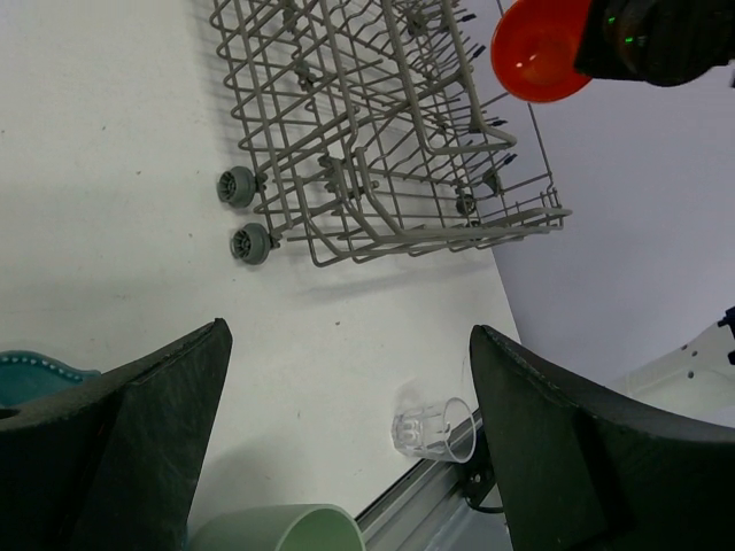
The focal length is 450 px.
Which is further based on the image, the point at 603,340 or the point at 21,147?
the point at 603,340

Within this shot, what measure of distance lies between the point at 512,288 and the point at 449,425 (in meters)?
0.490

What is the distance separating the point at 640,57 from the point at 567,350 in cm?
64.9

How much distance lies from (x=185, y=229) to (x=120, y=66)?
13.6cm

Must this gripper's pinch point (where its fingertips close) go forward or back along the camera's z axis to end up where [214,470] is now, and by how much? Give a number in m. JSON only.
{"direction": "forward", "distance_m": 0.176}

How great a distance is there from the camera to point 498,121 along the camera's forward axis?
2.720 ft

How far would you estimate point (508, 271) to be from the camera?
876mm

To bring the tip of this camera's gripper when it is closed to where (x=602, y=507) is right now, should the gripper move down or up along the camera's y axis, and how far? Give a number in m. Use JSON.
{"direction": "down", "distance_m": 0.017}

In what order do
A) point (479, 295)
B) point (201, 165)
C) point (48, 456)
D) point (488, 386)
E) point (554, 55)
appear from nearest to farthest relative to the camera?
1. point (48, 456)
2. point (488, 386)
3. point (201, 165)
4. point (554, 55)
5. point (479, 295)

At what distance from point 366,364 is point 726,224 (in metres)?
0.595

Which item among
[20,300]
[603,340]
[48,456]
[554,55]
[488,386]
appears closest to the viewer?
[48,456]

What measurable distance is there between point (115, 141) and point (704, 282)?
0.807 meters

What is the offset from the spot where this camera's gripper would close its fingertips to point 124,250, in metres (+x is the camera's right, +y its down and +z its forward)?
(-0.164, -0.037, 0.166)

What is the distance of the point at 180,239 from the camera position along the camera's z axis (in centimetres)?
35.1

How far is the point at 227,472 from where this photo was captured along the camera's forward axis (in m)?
0.333

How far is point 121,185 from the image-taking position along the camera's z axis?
1.065ft

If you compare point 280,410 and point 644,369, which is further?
point 644,369

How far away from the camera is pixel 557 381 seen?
0.306 ft

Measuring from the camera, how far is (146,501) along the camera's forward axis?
3.72 inches

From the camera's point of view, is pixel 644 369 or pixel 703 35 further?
pixel 644 369

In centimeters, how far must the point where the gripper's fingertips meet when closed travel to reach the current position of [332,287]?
32.4

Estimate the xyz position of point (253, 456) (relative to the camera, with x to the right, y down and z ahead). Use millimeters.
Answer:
(-89, 140, 352)

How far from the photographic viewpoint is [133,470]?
0.090 metres

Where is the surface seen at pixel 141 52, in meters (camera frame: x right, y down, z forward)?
(-0.183, -0.185, 0.364)

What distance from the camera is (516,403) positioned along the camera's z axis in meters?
0.105

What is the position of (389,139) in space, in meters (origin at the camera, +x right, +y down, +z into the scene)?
(0.034, -0.194, 0.628)

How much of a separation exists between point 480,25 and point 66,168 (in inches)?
30.97
